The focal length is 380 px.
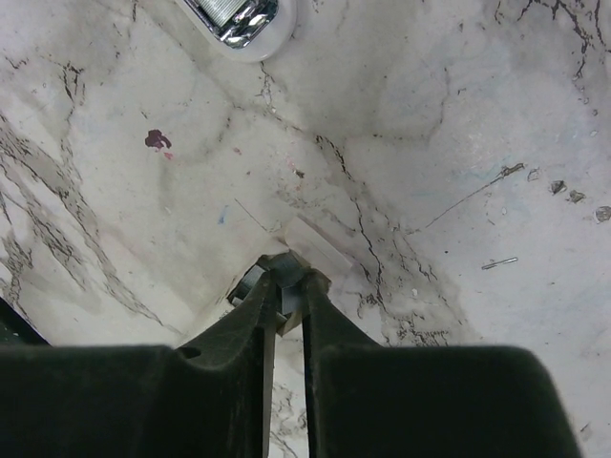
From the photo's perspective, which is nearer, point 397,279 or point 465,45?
point 465,45

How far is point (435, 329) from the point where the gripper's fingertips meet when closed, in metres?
0.066

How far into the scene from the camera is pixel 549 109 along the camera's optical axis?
10.9 cm

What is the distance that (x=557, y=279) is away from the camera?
5.44 inches

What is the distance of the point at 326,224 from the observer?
0.142 metres

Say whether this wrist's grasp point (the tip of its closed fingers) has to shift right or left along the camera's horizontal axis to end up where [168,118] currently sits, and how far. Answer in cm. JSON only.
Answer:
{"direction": "left", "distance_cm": 4.3}

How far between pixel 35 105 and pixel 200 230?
0.074 meters

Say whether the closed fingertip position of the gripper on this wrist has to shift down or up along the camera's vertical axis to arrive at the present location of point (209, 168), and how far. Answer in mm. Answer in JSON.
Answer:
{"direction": "up", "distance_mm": 43}

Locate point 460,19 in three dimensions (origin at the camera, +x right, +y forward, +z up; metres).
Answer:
(0.042, 0.101, 0.058)

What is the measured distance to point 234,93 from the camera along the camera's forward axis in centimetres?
12.2

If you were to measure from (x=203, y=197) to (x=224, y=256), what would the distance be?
28 mm

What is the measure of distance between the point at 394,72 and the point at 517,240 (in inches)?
2.91

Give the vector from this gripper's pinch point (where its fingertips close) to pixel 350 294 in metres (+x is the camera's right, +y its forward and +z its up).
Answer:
(0.024, 0.009, -0.007)

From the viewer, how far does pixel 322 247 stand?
14.8 centimetres

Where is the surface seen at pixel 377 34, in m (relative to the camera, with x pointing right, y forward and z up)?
(0.020, 0.107, 0.056)

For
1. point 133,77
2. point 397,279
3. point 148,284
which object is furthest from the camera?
point 148,284

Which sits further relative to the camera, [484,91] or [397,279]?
[397,279]

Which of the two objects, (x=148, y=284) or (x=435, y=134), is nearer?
(x=435, y=134)

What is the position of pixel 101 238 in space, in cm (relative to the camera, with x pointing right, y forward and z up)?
(-9.2, 16.5, -0.3)

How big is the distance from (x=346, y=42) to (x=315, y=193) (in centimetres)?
5.0

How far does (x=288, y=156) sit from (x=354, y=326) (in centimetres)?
6.6

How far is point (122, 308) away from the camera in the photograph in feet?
0.615

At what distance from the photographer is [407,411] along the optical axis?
2.9 cm

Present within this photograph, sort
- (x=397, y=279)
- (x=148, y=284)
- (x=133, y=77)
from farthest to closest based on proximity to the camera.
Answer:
(x=148, y=284)
(x=397, y=279)
(x=133, y=77)

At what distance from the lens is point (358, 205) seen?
136mm

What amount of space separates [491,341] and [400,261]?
5.7 centimetres

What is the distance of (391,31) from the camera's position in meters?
0.105
